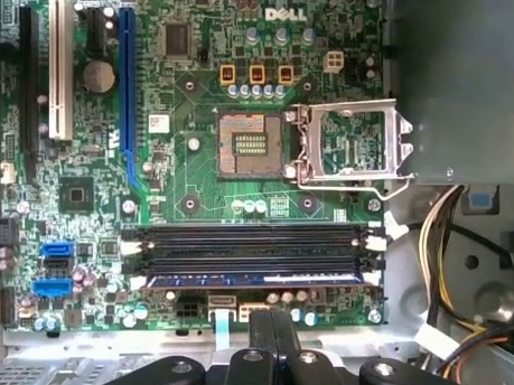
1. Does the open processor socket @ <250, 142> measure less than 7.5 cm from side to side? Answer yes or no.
Yes
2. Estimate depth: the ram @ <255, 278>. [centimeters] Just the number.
27
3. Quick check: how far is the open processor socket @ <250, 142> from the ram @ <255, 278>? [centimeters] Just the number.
8
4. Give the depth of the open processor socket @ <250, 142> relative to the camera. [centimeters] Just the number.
28
